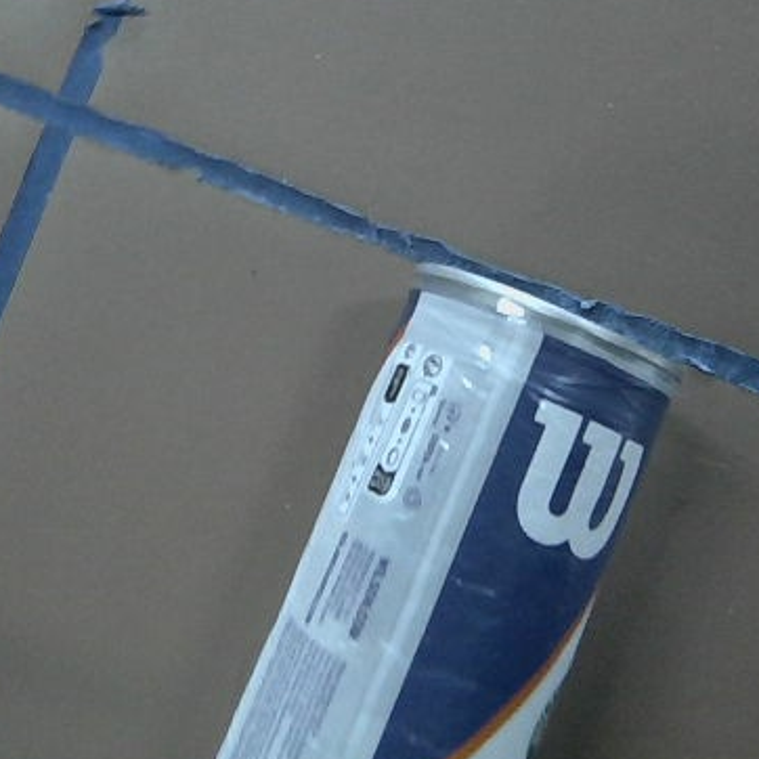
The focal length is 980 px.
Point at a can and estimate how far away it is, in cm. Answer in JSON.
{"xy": [424, 638], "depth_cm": 22.4}
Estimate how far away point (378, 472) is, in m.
0.234
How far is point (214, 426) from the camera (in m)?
0.304
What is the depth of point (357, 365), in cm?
30.4
